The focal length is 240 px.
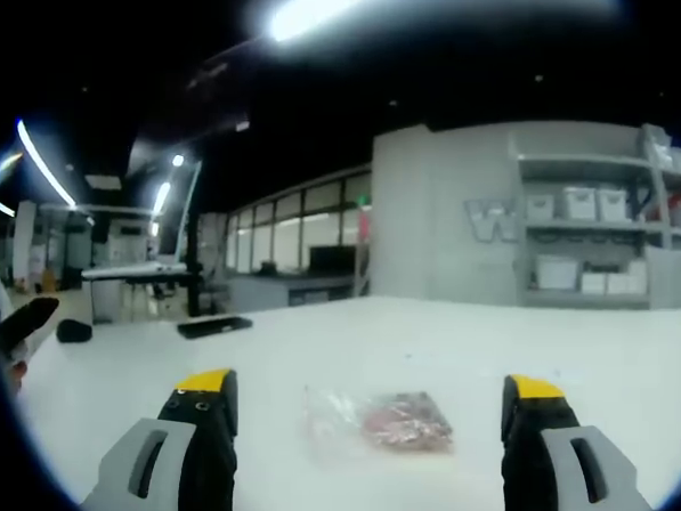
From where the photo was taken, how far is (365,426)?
0.18 meters

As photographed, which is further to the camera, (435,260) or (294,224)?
(294,224)

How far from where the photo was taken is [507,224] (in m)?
2.06

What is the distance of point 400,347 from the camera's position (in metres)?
0.40

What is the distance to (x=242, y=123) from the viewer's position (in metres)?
0.44

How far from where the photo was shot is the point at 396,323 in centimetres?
58.3

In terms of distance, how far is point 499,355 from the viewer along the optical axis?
0.31 m

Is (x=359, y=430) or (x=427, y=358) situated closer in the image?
(x=359, y=430)

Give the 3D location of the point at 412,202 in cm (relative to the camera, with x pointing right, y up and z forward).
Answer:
(79.6, 60.1, 259.5)

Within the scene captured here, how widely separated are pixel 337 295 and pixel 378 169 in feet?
5.31

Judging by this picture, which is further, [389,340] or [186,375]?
[389,340]

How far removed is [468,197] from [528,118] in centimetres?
128.7

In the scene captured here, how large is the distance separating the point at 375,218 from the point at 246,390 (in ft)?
8.96

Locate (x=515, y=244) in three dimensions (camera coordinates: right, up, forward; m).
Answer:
(1.753, 0.130, 1.998)

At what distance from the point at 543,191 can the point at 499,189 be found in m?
0.51

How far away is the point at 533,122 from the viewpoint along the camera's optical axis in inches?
70.76

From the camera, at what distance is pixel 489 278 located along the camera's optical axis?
84.19 inches
